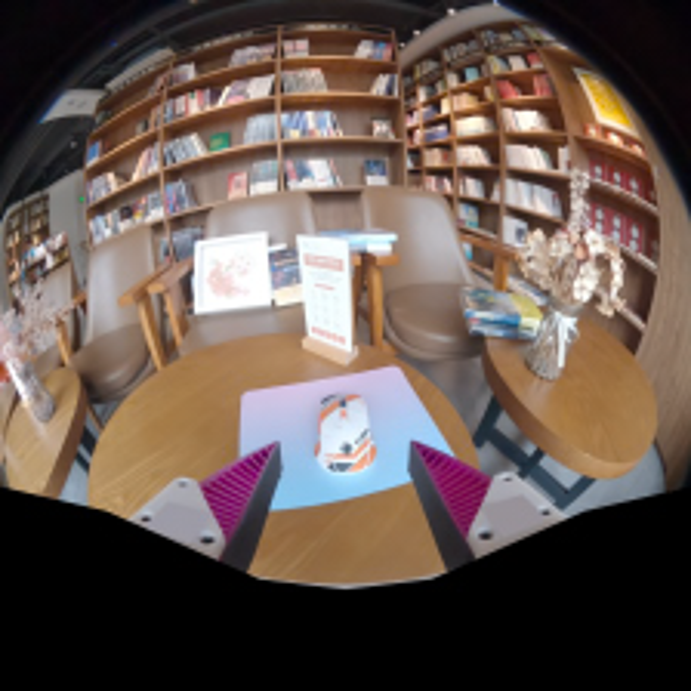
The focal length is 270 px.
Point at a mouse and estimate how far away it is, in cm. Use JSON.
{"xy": [347, 445], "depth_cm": 28.4}
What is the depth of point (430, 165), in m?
2.79
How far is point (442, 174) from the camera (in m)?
2.83
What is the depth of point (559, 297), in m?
0.33
